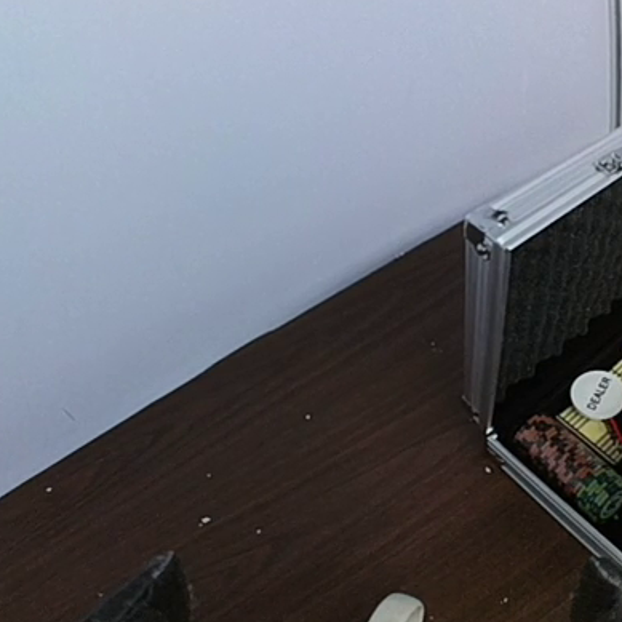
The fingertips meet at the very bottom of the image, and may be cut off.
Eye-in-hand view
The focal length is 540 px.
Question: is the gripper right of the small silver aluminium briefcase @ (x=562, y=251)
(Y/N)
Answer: N

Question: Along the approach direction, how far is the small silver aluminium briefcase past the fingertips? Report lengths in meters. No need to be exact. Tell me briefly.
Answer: 0.26 m forward.

